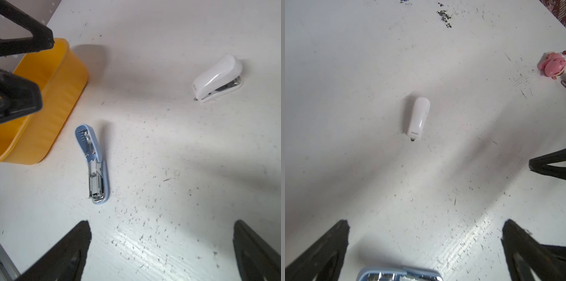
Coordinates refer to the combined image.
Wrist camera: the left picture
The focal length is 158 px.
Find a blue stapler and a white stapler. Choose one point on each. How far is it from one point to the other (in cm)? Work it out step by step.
Blue stapler: pixel (93, 165), depth ≈ 23.5 cm
White stapler: pixel (217, 78), depth ≈ 18.5 cm
Difference in the image plane ≈ 19.7 cm
Depth difference = 23.5 - 18.5 = 5.0 cm
Total distance = √(difference in the image plane² + depth difference²) = √(19.7² + 5.0²) = 20.3 cm
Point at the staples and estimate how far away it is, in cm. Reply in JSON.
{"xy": [97, 185], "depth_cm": 22.0}
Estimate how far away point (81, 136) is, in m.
0.244
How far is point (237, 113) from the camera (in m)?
0.195
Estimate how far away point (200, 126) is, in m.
0.208
